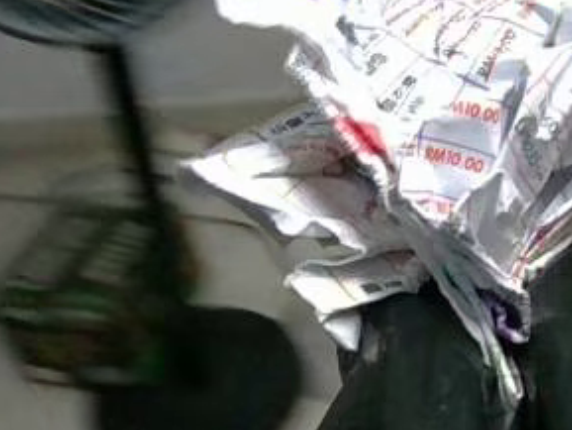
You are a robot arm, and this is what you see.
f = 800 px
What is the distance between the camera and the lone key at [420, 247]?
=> not visible
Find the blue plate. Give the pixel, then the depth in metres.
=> not visible
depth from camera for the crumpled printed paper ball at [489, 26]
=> 0.091 m
